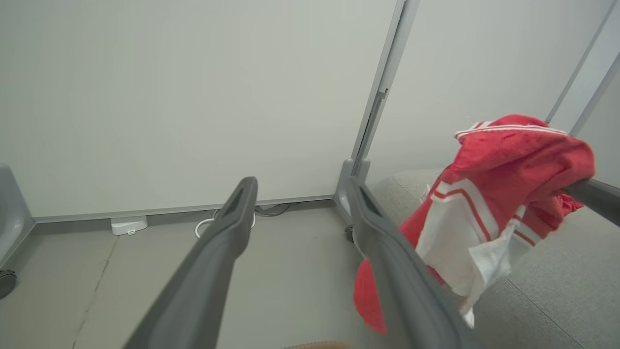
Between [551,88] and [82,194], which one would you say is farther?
[551,88]

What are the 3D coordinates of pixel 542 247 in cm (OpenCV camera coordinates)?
(38.6, 13.5, 37.5)

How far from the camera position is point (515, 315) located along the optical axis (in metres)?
0.31

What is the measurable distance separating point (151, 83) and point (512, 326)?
80.5 centimetres

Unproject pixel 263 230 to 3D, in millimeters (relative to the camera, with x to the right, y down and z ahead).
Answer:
(-157, 220, 812)

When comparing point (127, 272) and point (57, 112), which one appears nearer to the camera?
point (57, 112)

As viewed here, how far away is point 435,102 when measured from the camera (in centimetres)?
87.3

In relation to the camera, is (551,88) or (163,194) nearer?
(163,194)

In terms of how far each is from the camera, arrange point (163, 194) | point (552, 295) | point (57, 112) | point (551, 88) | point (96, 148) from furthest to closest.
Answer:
point (551, 88)
point (163, 194)
point (96, 148)
point (57, 112)
point (552, 295)

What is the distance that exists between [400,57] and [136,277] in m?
0.97

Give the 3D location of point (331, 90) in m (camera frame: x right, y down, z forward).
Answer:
(0.066, -0.228, 0.713)

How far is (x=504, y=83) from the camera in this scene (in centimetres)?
94.2

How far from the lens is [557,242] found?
386 mm

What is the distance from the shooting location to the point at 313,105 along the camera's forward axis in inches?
28.15

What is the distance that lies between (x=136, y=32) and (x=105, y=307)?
0.61 m

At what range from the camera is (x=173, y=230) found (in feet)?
2.43

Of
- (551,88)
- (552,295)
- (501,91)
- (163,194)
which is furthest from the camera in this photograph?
(551,88)

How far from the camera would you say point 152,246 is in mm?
674

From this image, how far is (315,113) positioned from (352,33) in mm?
240

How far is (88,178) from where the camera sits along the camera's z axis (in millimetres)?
590

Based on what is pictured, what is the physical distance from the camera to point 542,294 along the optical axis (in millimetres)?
312

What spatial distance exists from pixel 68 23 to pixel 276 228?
0.73 metres

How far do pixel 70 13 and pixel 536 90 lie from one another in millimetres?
1626
